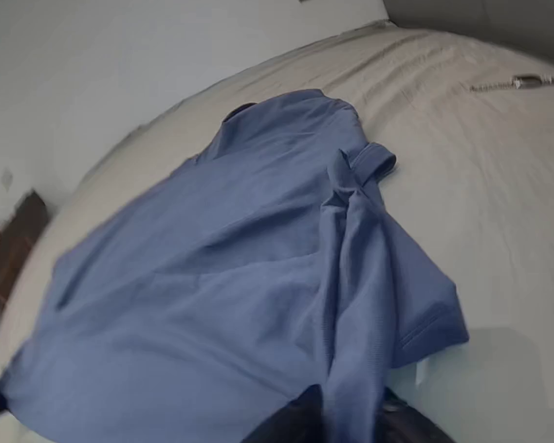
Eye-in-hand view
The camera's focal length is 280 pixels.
What distance is the surface at (267, 347) from the camera at?
A) 23.2 cm
B) 41.3 cm
C) 13.0 cm
D) 7.3 cm
C
Give the depth of the surface at (125, 130) relative to the camera.
A) 222.2 cm
B) 78.8 cm
C) 46.9 cm
D) 132.3 cm
D
Tell me if the surface at (165, 118) is beyond 200 cm from the camera.
A) Yes
B) No
B
If I'm looking through this camera, how far away is the surface at (497, 393)?
A) 4.1 cm
B) 6.7 cm
B
What's the distance to the surface at (488, 67) from the camera position?
A) 59.6 cm
B) 85.7 cm
C) 41.4 cm
D) 28.8 cm
D
